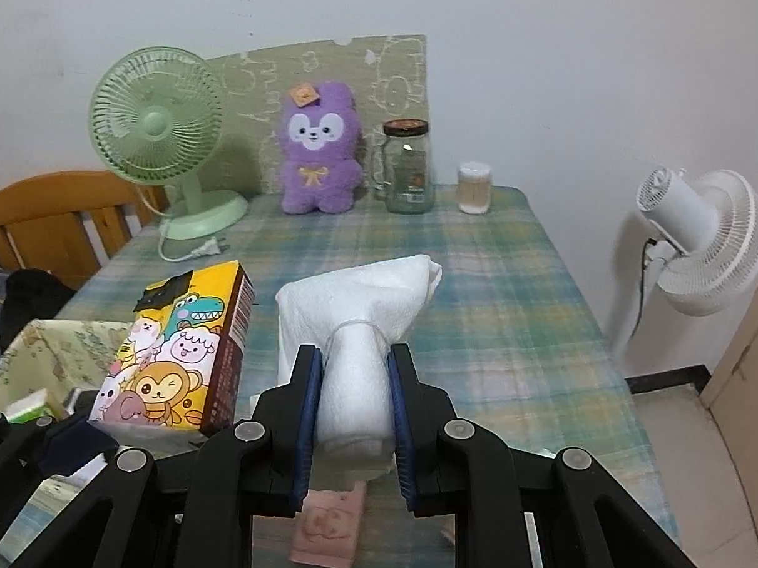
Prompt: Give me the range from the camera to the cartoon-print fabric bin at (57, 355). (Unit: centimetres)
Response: Approximately 29 centimetres.

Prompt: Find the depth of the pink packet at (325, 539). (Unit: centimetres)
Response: Approximately 20 centimetres.

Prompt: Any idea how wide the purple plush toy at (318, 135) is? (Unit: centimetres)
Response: Approximately 12 centimetres.

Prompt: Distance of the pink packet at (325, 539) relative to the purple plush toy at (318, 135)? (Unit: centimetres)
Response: Approximately 55 centimetres.

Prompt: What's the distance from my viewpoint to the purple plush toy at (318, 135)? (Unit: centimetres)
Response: Approximately 60 centimetres.

